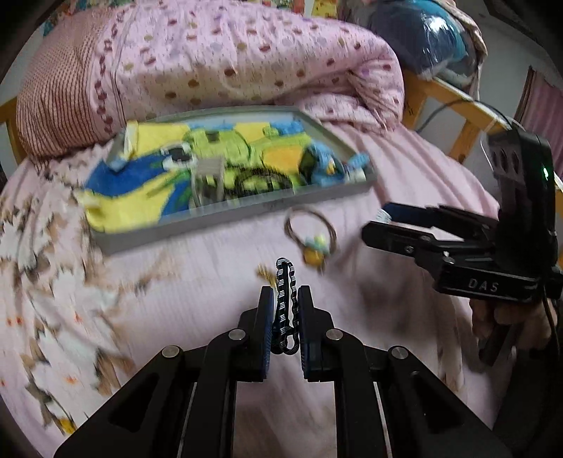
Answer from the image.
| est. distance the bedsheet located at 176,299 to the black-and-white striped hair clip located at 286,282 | 0.095 m |
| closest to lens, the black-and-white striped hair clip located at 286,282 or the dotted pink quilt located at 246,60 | the black-and-white striped hair clip |
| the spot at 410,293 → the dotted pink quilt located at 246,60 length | 0.400 m |
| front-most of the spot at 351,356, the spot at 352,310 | the spot at 351,356 |
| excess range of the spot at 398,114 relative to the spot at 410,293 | 0.220 m |
